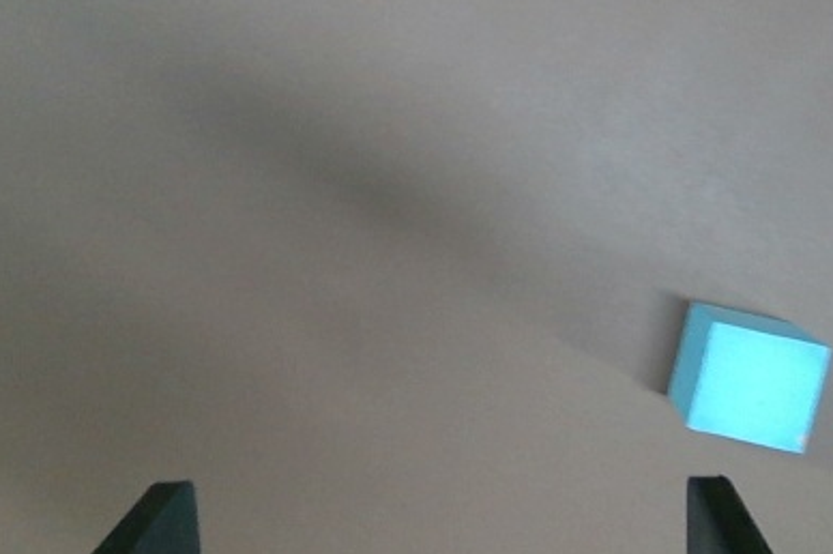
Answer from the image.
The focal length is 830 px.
Determine the axial distance between the fingertips and the loose light blue block at (750, 383). About 258 mm.
what's the side-to-side gap from the fingers to the loose light blue block at (750, 383) Right by 143 mm.
